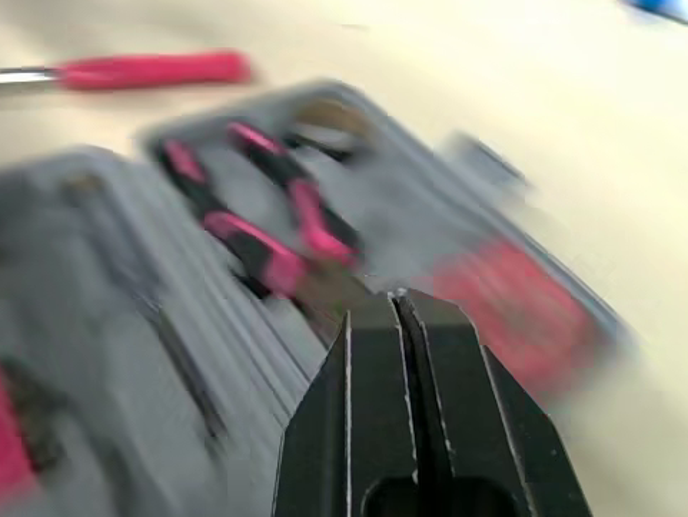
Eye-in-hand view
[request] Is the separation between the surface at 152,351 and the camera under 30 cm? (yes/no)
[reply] Yes
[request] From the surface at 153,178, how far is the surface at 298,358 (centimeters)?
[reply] Around 10.7 cm
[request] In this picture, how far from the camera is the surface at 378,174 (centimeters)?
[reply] Around 26.3 cm
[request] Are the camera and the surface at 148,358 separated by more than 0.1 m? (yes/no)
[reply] Yes
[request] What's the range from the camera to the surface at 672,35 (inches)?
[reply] Around 17.8 in
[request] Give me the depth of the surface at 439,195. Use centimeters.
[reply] Around 25.4 cm
